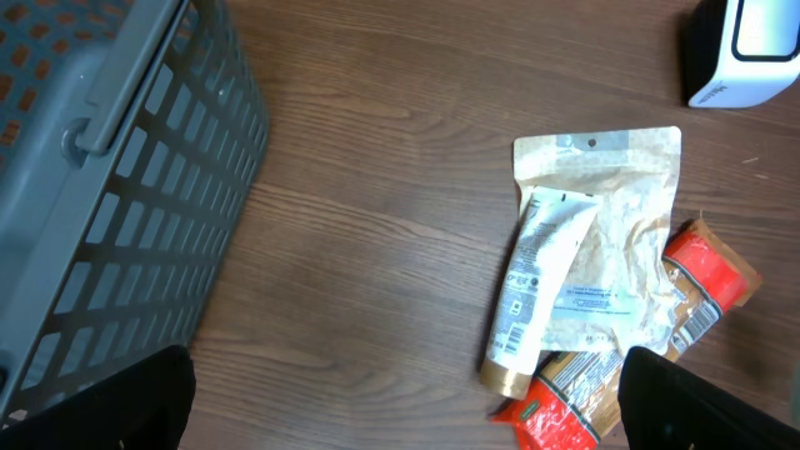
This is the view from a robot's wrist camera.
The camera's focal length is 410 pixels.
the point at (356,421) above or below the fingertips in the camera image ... below
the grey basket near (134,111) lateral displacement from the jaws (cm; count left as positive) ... +12
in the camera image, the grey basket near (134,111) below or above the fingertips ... above
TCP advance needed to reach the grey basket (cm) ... 12
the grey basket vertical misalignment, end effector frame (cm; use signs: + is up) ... +4
